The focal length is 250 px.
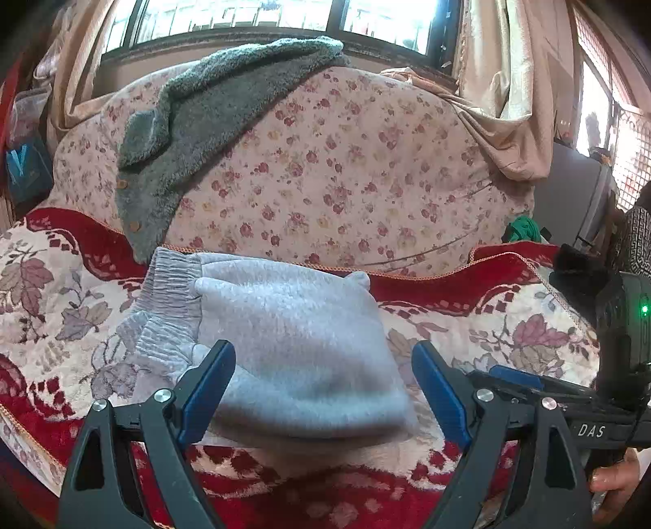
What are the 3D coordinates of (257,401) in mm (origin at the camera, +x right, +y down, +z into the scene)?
(-47, 90, 156)

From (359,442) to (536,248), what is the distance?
2.647 ft

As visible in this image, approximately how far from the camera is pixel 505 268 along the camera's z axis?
20.50 inches

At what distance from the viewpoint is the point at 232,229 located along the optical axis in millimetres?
508

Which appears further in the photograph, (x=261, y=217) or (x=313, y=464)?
(x=261, y=217)

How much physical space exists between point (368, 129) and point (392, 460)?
0.647m

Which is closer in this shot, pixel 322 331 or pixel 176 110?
pixel 322 331

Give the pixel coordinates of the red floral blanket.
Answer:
(61,293)

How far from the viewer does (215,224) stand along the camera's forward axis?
1.644ft

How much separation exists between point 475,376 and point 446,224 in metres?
0.572

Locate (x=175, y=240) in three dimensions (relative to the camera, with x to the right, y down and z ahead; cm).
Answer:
(-33.3, -7.4, 48.8)

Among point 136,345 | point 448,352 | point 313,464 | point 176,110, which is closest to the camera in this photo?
point 136,345

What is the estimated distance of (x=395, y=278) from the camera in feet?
1.903

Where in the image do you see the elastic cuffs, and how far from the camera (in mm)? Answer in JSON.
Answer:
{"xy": [171, 285], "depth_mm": 202}

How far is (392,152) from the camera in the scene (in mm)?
561

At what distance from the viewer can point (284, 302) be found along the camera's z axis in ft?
0.719

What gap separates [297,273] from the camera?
27.4 cm

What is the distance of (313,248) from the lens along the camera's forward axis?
1.781 ft

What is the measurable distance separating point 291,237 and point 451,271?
42.5 centimetres
